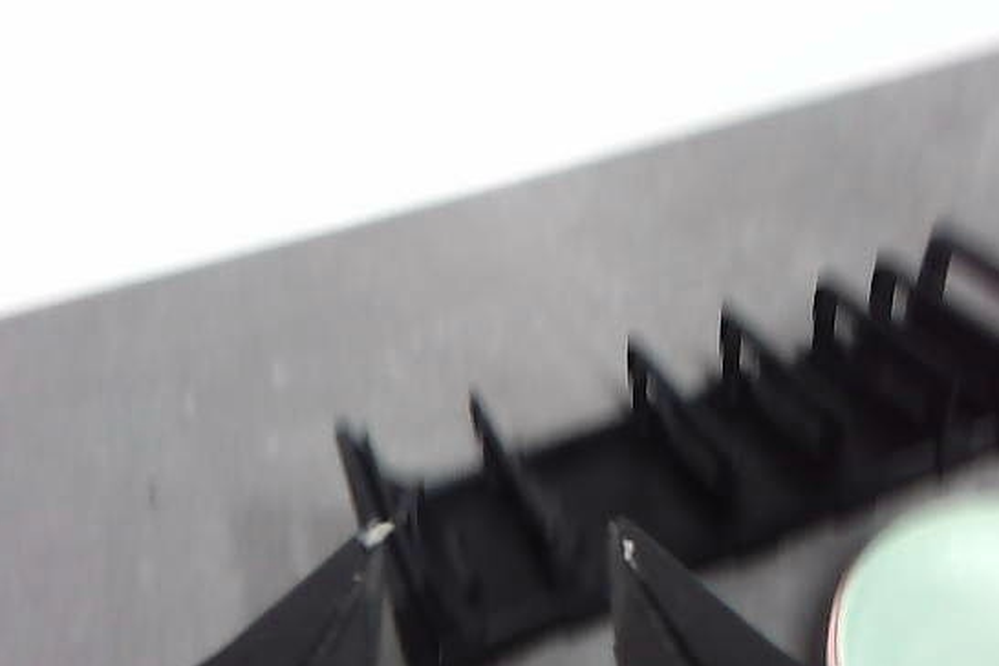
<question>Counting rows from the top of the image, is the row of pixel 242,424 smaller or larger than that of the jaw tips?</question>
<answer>Smaller</answer>
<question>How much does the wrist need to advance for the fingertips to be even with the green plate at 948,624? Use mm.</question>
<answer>224 millimetres</answer>
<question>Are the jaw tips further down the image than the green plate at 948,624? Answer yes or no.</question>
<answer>No</answer>
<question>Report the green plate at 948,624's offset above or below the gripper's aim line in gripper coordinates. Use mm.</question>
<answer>192 millimetres down</answer>
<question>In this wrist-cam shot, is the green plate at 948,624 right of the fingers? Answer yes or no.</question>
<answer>Yes</answer>
